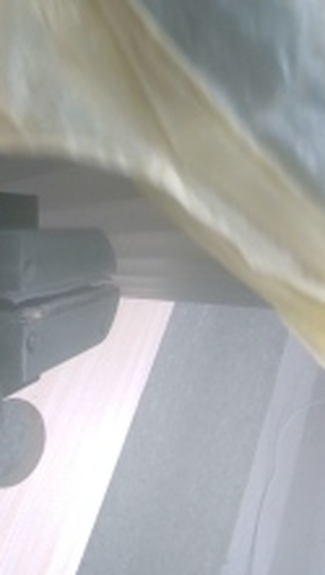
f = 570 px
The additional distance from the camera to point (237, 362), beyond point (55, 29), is 1.45 metres.
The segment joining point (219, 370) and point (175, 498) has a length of 0.32 metres.
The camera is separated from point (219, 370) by 1.49 metres.
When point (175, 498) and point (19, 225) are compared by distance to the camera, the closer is point (19, 225).
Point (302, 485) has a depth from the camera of 1.76 metres.
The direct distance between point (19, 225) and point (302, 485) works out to 1.82 metres.
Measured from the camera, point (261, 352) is 1.62 metres away.
